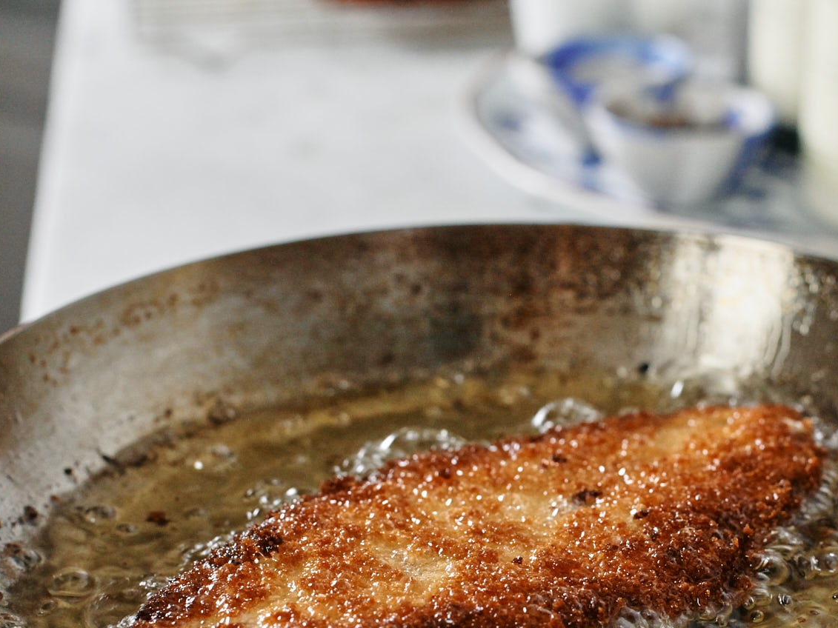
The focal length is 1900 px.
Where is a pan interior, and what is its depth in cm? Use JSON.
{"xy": [496, 326], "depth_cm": 53.3}
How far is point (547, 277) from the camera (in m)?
0.531
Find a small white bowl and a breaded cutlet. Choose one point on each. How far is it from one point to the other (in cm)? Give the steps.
Small white bowl: pixel (679, 135), depth ~ 64.8 cm
Breaded cutlet: pixel (464, 569), depth ~ 42.8 cm
Difference in the image plane ~ 15.5 cm
Depth difference = 64.8 - 42.8 = 22.0 cm
Distance = sqrt(difference in the image plane**2 + depth difference**2) = sqrt(15.5**2 + 22.0**2) = 26.9 cm
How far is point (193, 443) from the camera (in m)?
0.492
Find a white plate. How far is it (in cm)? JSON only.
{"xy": [753, 208], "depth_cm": 68.6}
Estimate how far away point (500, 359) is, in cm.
53.3
